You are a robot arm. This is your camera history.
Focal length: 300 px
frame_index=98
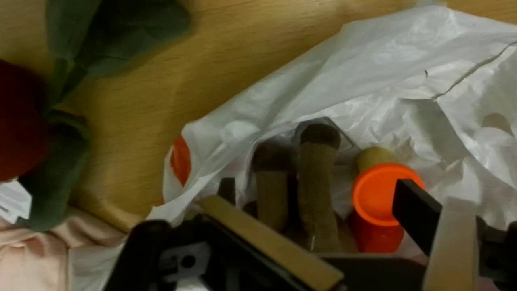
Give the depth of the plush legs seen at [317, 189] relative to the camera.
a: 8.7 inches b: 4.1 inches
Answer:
a
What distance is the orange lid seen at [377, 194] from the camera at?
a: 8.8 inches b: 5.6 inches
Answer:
a
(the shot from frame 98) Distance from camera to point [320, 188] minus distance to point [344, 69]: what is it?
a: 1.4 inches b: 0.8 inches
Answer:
a
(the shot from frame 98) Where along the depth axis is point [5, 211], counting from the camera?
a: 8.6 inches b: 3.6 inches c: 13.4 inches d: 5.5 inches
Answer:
a
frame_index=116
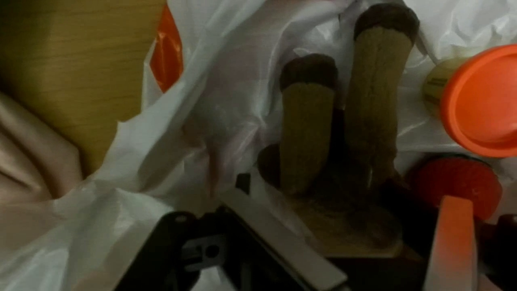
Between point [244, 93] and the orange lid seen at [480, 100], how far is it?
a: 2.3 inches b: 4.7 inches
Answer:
b
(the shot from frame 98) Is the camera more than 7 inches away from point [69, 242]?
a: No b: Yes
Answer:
b
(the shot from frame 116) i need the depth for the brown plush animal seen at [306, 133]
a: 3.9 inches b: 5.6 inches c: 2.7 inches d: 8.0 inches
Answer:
b
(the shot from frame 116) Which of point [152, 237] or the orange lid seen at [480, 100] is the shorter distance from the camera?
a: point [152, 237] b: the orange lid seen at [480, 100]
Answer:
a
